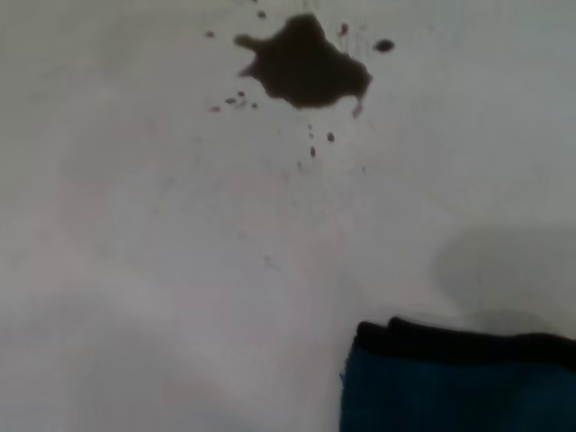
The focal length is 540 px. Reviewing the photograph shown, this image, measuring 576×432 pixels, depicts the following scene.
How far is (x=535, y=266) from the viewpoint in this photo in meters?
0.202

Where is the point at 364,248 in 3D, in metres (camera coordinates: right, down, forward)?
(0.026, 0.012, 0.205)

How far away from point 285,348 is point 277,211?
0.052 metres

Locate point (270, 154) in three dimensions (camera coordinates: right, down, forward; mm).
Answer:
(-9, -25, 217)

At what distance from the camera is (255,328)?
0.649ft

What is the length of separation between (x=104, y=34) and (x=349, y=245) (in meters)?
0.138

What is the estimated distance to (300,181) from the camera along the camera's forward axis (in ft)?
0.701

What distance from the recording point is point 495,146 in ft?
0.709

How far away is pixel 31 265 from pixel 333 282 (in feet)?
0.372

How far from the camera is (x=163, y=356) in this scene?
196mm

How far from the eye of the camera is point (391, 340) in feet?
0.623

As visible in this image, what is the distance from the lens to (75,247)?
20.8cm

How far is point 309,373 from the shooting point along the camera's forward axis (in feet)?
0.633

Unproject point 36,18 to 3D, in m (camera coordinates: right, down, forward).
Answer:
(-0.112, -0.086, 0.238)

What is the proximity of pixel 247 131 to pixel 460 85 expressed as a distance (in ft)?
0.293

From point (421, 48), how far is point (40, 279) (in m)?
0.177

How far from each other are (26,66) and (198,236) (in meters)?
0.106

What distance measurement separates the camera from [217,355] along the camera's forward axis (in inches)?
7.69
